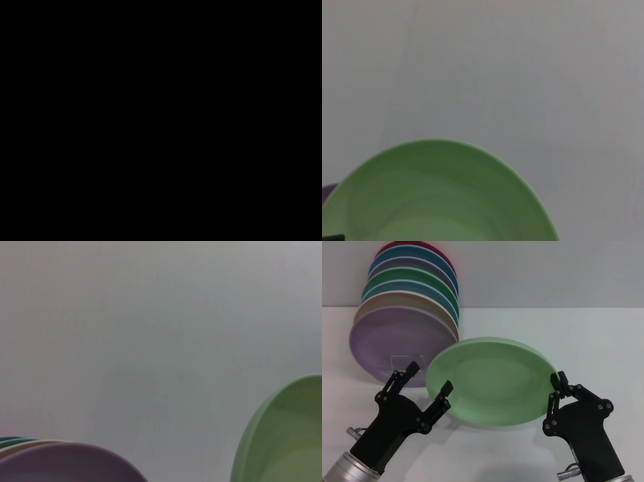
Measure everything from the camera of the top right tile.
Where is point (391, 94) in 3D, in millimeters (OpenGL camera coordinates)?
(-193, 55, -623)

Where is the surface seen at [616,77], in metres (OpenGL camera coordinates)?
(0.238, 0.080, -0.564)

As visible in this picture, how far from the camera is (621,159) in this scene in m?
0.537

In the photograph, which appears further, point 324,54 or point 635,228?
point 324,54

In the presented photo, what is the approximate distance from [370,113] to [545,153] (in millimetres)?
357

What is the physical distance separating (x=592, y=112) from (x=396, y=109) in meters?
0.379

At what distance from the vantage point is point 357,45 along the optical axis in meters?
0.654

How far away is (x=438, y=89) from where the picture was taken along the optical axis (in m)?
0.611

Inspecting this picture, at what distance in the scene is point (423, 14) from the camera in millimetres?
648

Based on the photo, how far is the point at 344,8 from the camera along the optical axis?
0.672 metres

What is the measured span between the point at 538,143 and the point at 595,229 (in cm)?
17.4

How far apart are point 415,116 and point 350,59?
19.4 cm

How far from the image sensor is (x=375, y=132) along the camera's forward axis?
612 mm

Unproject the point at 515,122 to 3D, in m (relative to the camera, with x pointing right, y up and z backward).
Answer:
(0.056, -0.002, -0.576)

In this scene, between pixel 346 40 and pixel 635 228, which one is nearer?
pixel 635 228

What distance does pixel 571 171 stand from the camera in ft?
1.790

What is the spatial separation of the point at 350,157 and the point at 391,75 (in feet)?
0.604

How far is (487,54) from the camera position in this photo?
611 millimetres

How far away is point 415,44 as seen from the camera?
637 mm

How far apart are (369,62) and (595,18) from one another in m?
0.462
